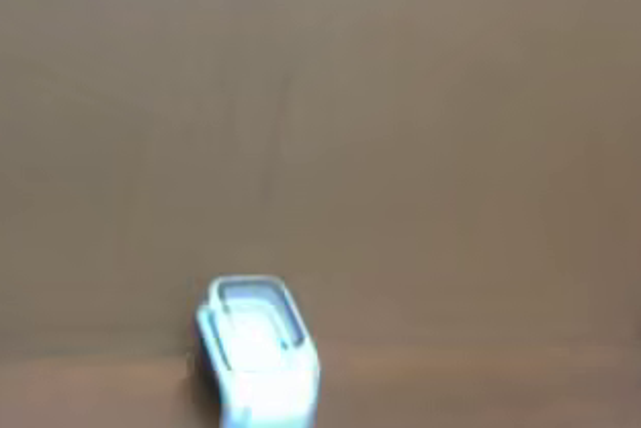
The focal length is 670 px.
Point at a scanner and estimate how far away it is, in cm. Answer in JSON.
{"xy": [259, 359], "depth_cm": 59.8}
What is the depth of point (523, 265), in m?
0.900
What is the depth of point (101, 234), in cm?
66.8
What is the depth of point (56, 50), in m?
0.605
